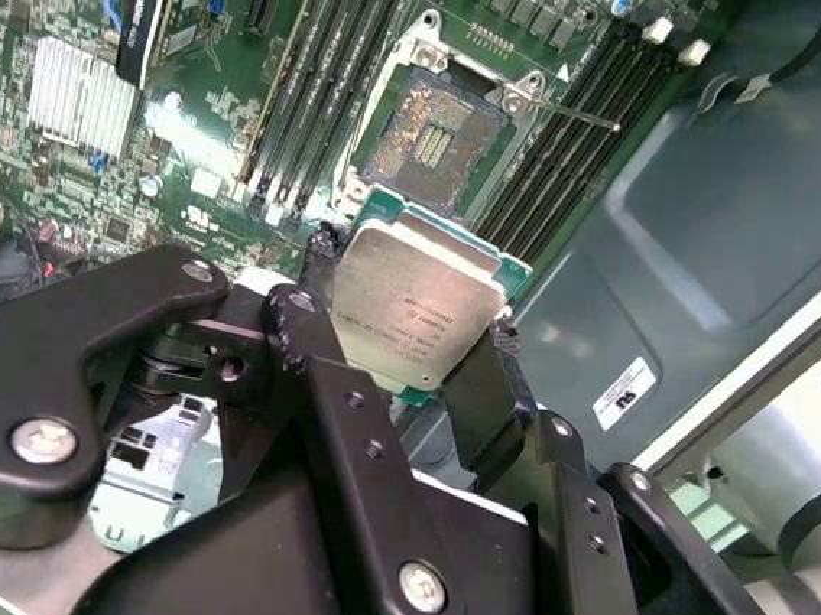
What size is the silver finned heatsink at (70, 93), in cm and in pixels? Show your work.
Physical size ≈ 4.4 cm
Opposite edges: (34, 83), (131, 110)
Size in the image = sqrt((131 - 34)^2 + (110 - 83)^2) = 101 px
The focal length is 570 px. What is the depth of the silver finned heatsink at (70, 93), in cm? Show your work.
Distance = focal length * physical size / size in the image = 570 * 4.4 / 101 = 24.8 cm
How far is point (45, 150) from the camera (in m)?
0.282
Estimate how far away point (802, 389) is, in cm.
35.0
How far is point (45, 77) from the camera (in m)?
0.257
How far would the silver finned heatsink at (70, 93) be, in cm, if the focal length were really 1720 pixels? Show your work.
Distance = focal length * physical size / size in the image = 1720 * 4.4 / 101 = 74.9 cm
